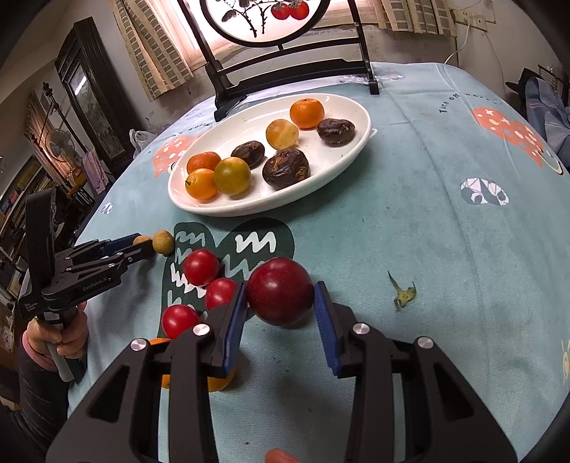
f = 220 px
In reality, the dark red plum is 37 millimeters wide.
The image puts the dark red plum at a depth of 110 millimeters.
